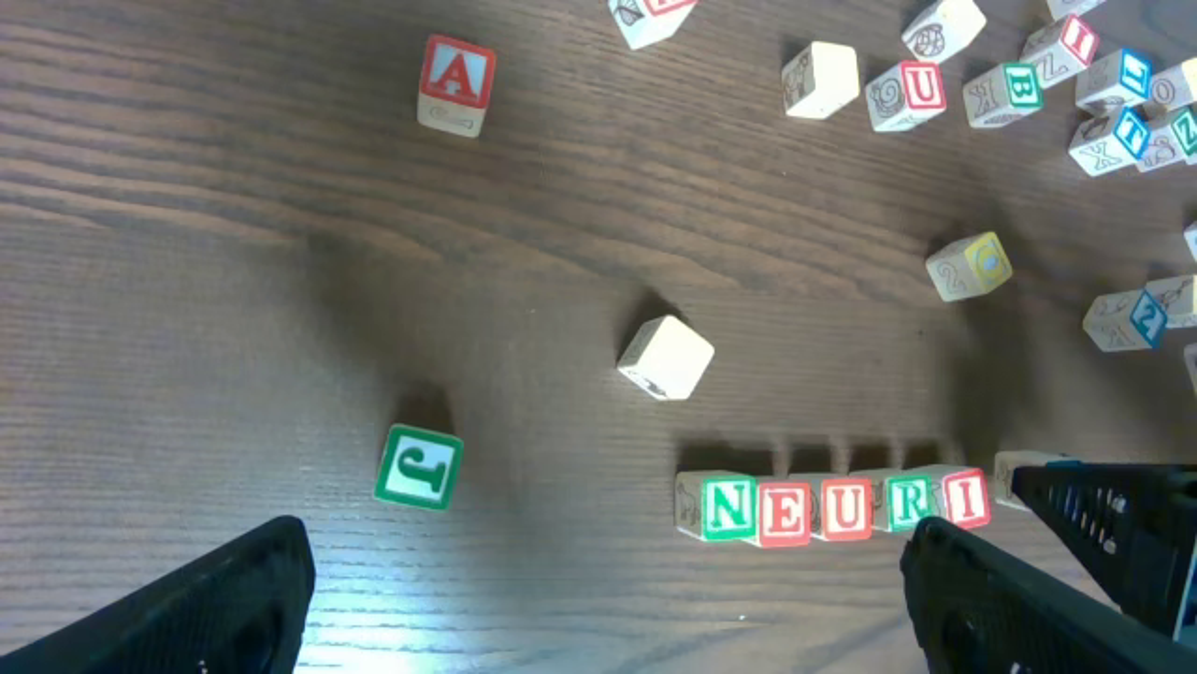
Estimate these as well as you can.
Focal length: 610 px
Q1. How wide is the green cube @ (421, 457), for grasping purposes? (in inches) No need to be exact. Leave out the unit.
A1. 1

